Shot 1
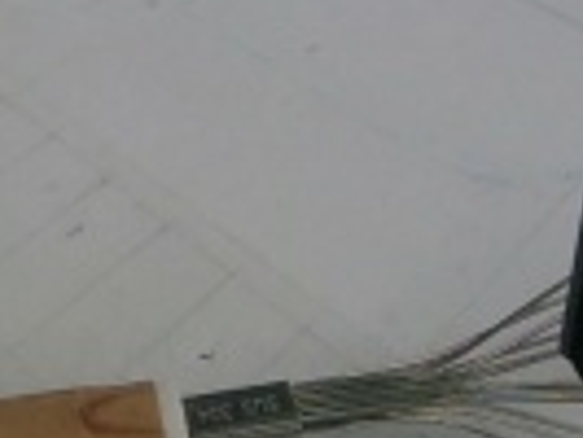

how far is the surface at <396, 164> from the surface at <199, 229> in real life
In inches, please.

2.0

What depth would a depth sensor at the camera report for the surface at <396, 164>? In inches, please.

9.0

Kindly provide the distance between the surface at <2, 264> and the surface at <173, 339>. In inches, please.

1.6

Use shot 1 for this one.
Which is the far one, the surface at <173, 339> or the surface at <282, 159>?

surface at <282, 159>

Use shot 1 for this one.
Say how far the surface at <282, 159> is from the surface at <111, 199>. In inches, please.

1.6

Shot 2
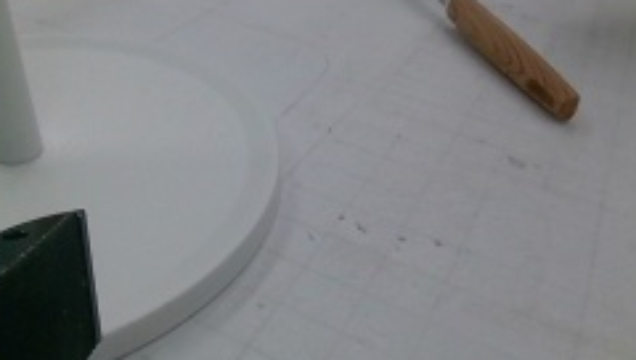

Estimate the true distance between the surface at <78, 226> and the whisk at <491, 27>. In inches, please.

12.6

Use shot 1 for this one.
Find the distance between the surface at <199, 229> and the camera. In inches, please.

8.2

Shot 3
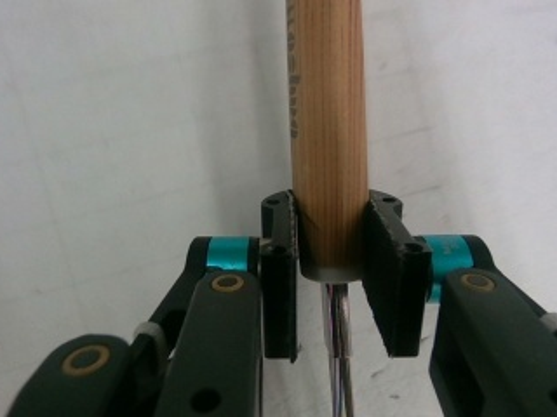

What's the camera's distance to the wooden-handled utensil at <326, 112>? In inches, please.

3.4

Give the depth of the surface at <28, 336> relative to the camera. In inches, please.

4.2

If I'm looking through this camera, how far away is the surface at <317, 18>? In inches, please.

3.3

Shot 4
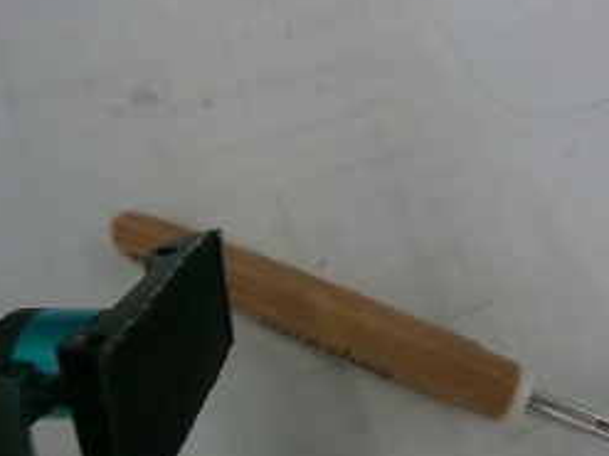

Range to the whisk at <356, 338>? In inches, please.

5.6

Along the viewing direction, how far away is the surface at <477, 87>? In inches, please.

7.3

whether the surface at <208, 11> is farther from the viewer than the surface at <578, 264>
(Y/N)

Y

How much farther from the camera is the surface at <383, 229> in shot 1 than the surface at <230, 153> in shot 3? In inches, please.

4.1

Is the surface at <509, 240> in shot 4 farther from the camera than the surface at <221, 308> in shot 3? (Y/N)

Y

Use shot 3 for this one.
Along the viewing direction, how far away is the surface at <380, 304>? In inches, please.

3.2

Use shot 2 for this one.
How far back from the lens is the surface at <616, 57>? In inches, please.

15.6

